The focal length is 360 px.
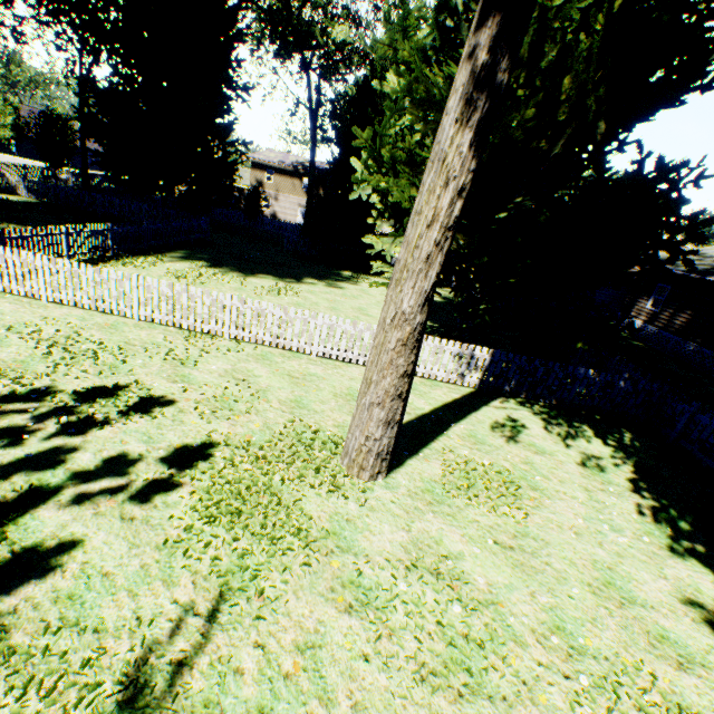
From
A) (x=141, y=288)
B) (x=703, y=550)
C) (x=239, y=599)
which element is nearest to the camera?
(x=239, y=599)

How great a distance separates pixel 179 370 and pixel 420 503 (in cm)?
586

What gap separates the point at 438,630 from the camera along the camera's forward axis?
4027 mm

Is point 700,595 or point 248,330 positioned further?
point 248,330

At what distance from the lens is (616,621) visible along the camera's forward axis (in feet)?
15.0

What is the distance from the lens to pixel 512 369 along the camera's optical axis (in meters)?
10.1

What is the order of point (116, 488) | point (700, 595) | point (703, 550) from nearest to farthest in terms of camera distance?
point (116, 488) < point (700, 595) < point (703, 550)

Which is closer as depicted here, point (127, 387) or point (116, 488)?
point (116, 488)

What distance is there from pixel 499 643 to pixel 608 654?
1.38 m

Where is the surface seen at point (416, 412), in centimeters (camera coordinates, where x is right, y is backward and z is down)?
(142, -850, 131)

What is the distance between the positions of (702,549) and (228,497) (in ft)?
26.2

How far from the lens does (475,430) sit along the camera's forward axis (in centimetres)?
830

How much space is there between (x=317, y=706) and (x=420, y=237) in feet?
16.6

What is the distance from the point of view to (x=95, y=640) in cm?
332

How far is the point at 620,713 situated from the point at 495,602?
138 cm

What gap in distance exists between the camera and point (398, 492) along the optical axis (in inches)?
233

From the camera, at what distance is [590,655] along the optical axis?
13.5ft

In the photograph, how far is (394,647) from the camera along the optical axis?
12.4ft

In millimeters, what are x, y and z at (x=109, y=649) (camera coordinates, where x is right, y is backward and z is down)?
(-2273, -3283, 2693)

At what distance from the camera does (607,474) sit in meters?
7.71

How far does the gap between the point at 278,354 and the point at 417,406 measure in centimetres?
405

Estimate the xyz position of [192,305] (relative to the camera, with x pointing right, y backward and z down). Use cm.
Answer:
(-447, -970, -141)

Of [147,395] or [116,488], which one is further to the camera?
[147,395]
